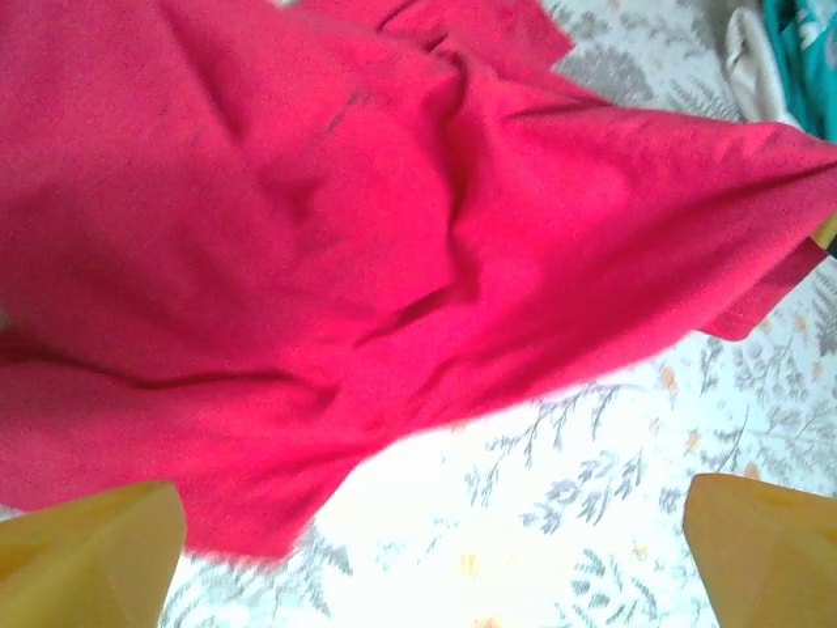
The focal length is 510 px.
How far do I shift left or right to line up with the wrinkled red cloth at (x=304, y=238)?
Left by 6.1 cm
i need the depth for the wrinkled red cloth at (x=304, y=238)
About 24.9 cm
